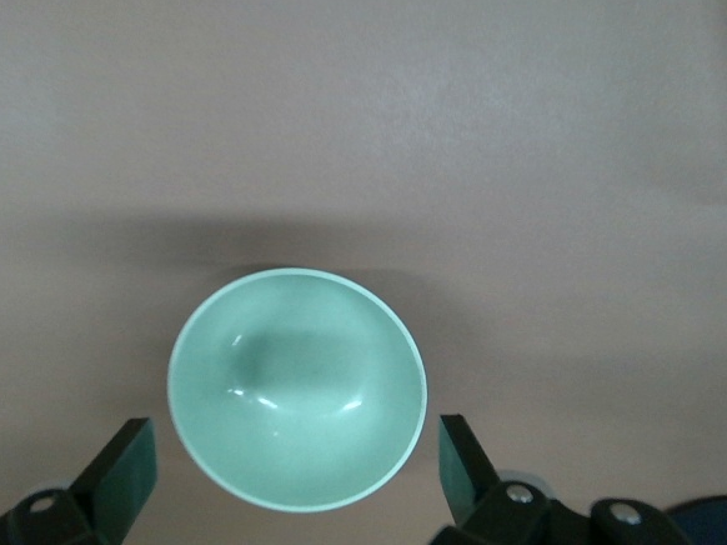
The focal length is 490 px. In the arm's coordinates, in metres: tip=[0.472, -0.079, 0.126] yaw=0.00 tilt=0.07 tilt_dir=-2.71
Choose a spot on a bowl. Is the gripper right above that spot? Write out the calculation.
Bowl: at (296, 383)
Where the gripper would land: (324, 317)
Offset right in the image ≈ -0.018 m
Offset up in the image ≈ -0.043 m
Image right, in the arm's axes = (cos(yaw), sin(yaw)) = (cos(0.00), sin(0.00)) = (1.000, 0.000)
Image up, in the arm's axes = (-sin(yaw), cos(yaw)) = (0.000, 1.000)
Move = offset right * image right + offset up * image up = -0.018 * (1.000, 0.000) + (-0.043) * (0.000, 1.000) = (-0.018, -0.043) m
Goal = tip + move = (0.472, -0.079) + (-0.018, -0.043) = (0.454, -0.122) m
Length of the move = sqrt((-0.018)^2 + (-0.043)^2) = 0.047 m
Lined up (within 0.02 m)? 0.047 >= 0.02, so no
